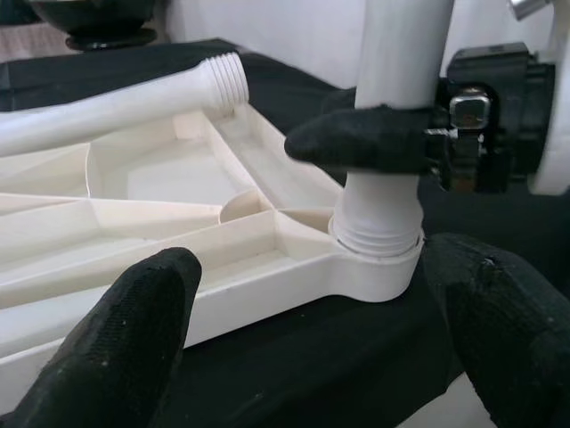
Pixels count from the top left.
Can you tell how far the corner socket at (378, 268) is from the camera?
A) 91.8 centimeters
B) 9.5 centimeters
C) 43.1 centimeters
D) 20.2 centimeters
D
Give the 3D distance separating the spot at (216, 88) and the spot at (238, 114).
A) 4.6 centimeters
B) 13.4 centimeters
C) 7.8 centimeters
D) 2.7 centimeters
A
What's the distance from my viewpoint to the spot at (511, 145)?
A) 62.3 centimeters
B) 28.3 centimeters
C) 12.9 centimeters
C
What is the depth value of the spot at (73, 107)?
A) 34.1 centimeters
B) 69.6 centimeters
A
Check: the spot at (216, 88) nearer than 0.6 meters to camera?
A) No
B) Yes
B
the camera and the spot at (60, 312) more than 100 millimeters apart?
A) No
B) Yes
B
